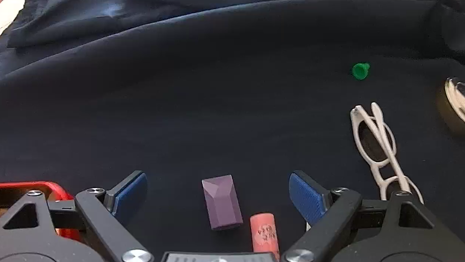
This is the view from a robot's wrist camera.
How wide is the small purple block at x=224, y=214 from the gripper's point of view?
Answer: about 2.1 cm
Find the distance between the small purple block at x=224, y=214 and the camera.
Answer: about 17.6 cm
